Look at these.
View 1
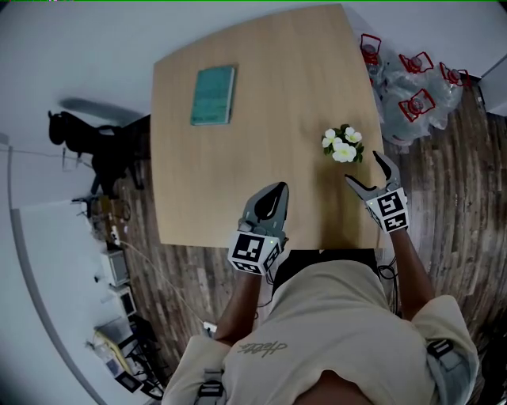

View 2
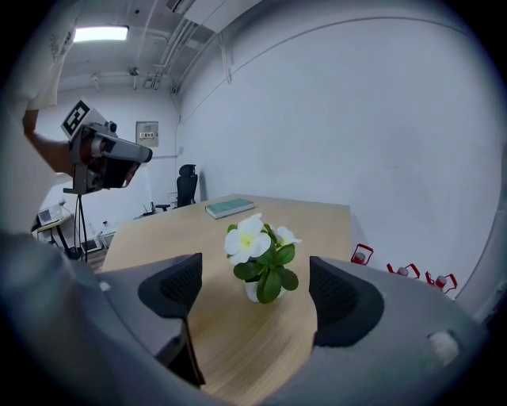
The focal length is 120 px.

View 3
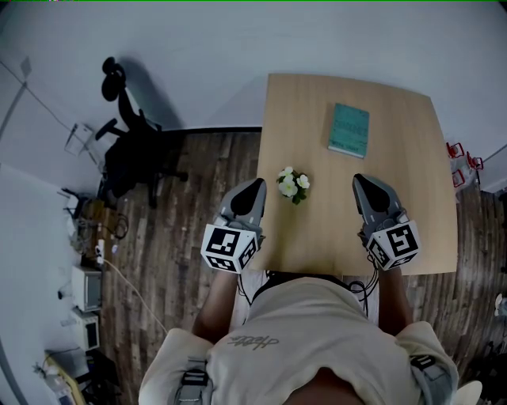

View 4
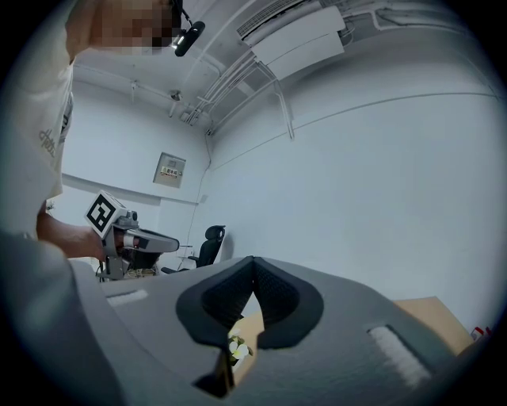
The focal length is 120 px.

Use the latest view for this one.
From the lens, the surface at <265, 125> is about 131.2 cm away.
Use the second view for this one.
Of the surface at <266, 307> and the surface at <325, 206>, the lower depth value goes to the surface at <266, 307>.
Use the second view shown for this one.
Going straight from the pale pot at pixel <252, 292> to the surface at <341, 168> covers 73.4 cm.
